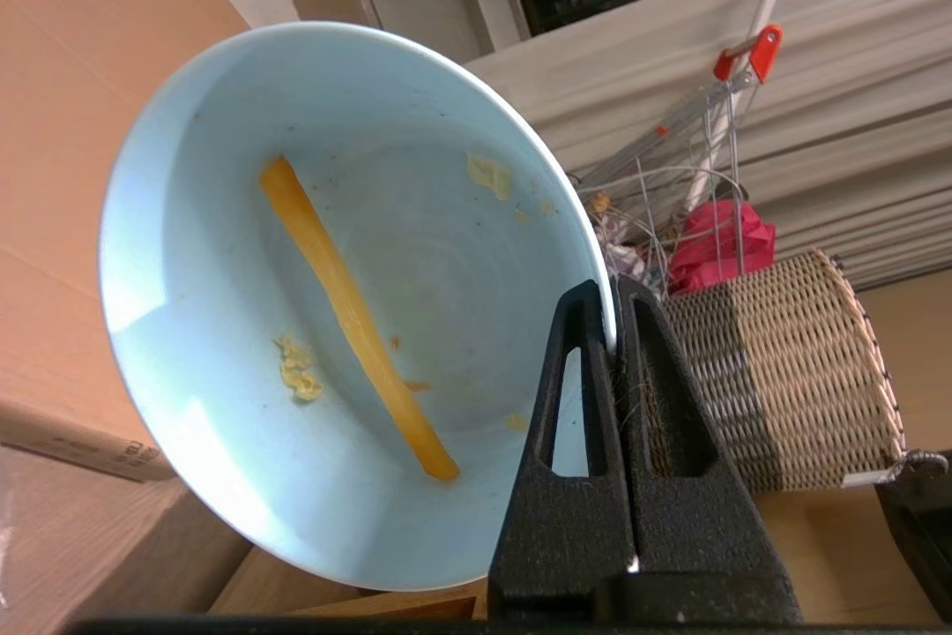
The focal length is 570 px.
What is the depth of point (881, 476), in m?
0.695
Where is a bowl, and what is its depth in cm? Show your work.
Pixel: (324, 93)
Endpoints: (217, 513), (466, 70)
Apparent span = sqrt((466 - 217)**2 + (513 - 70)**2) = 508 px
Real span ~ 12.1 cm
Distance = focal length * real span / apparent span = 570 * 12.1 / 508 = 13.6 cm
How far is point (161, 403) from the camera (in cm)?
13.6
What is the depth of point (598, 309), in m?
0.117
